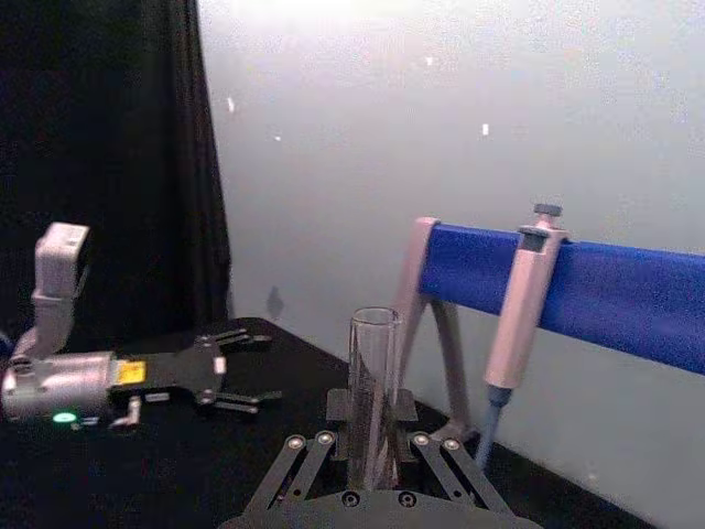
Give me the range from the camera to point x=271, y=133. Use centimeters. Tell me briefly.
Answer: I'd estimate 80 cm.
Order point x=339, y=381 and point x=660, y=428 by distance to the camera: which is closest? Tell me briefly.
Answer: Going with point x=660, y=428.
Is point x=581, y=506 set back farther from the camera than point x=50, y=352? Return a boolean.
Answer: true
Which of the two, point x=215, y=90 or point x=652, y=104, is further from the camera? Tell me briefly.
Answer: I think point x=215, y=90.
